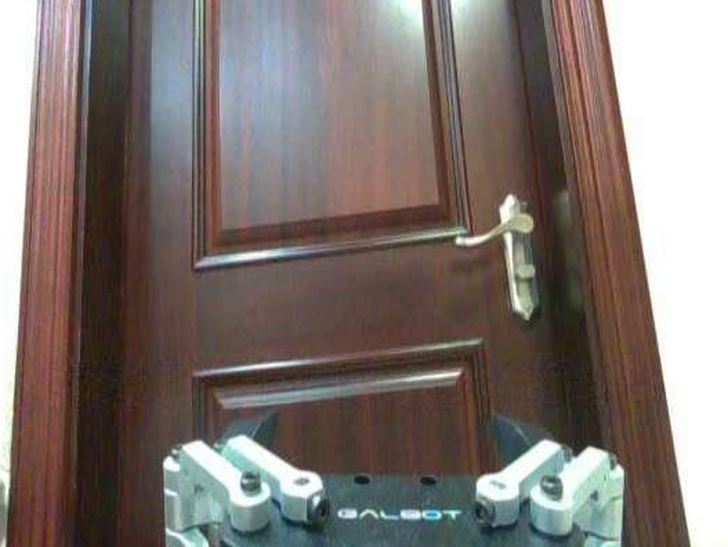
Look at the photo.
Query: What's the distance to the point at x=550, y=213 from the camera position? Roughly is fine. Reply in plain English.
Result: Roughly 0.69m from the viewpoint.
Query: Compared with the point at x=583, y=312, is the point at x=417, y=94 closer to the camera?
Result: no
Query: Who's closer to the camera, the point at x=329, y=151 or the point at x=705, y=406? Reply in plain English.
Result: The point at x=705, y=406 is the nearer one.
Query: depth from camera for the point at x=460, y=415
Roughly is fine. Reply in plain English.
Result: 0.68m or so.
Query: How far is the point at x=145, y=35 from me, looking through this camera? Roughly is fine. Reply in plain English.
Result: I'd estimate 0.81m.
